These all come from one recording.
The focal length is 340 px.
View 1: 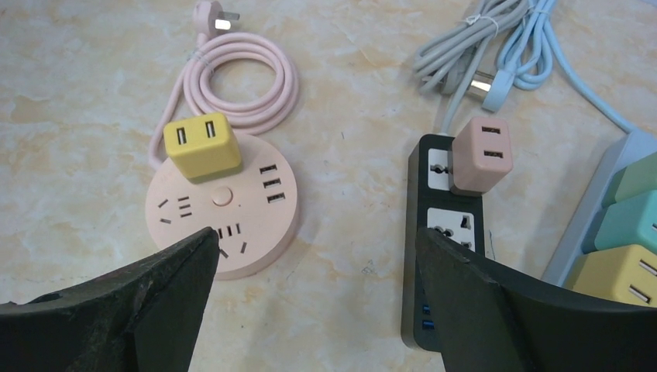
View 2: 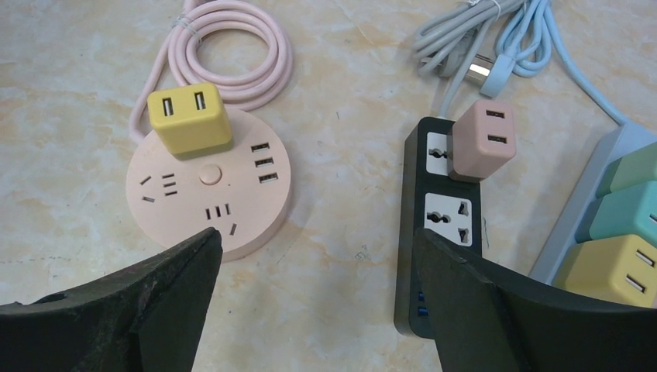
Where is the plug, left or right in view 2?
left

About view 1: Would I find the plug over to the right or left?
left

